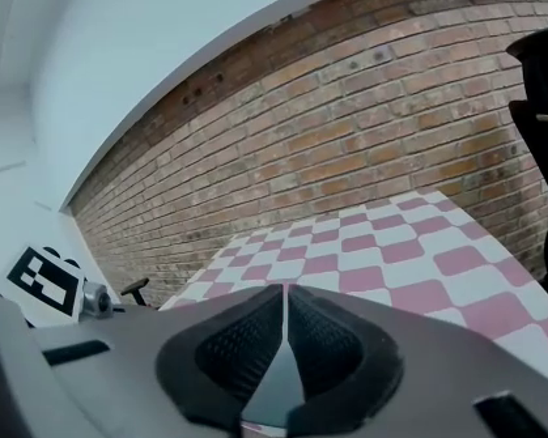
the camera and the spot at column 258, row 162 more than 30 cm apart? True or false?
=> True.
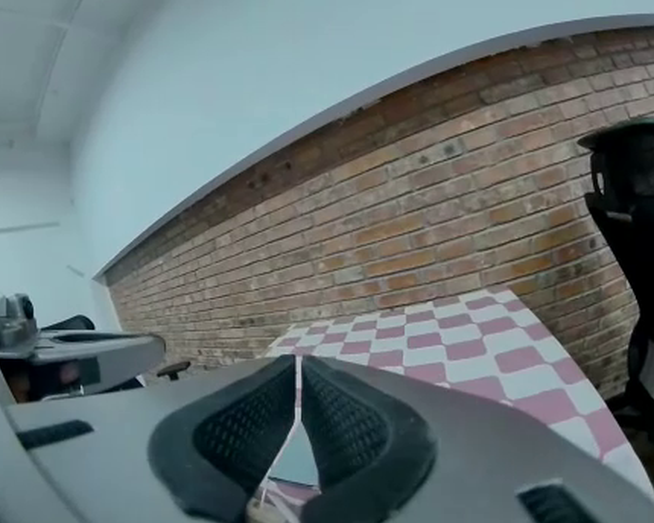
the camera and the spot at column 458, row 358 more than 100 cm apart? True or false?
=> False.
